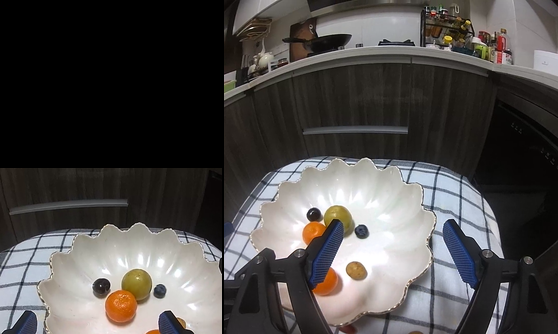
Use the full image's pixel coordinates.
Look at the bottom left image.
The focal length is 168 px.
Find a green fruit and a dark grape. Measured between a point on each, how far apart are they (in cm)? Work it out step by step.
Green fruit: pixel (136, 284), depth ≈ 23.2 cm
Dark grape: pixel (100, 288), depth ≈ 25.1 cm
Offset in the image plane ≈ 5.2 cm
Depth offset = 25.1 − 23.2 = 1.9 cm
Distance = √(offset in the image plane² + depth offset²) = √(5.2² + 1.9²) = 5.5 cm
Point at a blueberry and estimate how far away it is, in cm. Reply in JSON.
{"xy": [160, 290], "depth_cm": 25.2}
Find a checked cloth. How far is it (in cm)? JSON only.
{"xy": [23, 272], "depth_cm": 30.6}
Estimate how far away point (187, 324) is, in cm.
21.5
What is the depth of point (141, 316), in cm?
23.4
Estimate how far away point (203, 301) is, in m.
0.229
